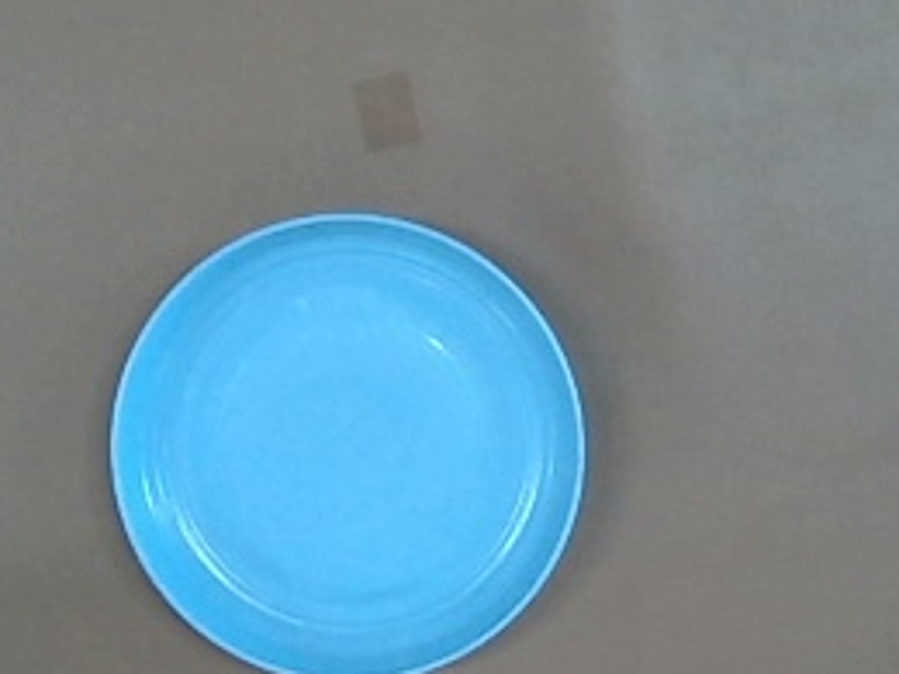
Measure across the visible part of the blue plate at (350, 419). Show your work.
Actual span ≈ 19.7 cm
Edges: (112, 449), (582, 449)
Span in pixels = 582 - 112 = 470 px
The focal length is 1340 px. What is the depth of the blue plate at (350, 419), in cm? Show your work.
Distance = focal length * actual span / span in pixels = 1340 * 19.7 / 470 = 56.2 cm
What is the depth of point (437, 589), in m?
0.58
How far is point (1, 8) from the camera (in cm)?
56.2
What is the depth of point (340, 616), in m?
0.58
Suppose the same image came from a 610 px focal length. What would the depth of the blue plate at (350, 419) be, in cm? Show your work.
Distance = focal length * actual span / span in pixels = 610 * 19.7 / 470 = 25.6 cm
